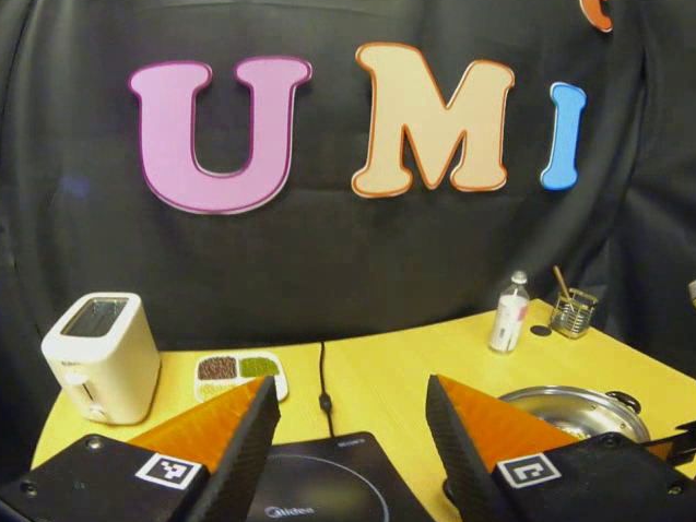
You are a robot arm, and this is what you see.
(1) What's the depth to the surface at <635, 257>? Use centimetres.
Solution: 79.7 cm
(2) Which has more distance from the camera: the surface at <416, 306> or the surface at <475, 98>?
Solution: the surface at <416, 306>
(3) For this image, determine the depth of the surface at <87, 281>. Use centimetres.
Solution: 53.4 cm
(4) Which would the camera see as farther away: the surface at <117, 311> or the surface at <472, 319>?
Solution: the surface at <472, 319>
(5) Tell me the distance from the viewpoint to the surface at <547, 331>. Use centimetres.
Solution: 69.6 cm
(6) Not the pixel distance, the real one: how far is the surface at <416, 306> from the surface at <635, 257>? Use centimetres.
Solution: 73.5 cm
